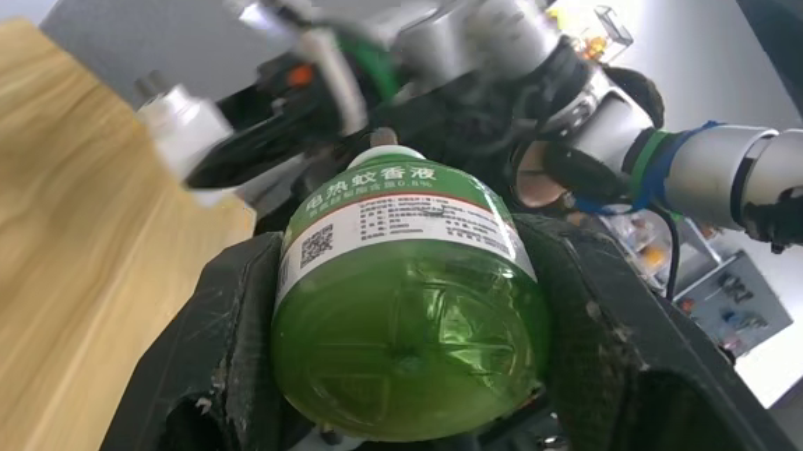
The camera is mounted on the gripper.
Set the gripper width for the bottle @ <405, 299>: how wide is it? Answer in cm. Around 3.7cm.
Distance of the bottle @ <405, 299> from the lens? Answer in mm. Around 71mm.
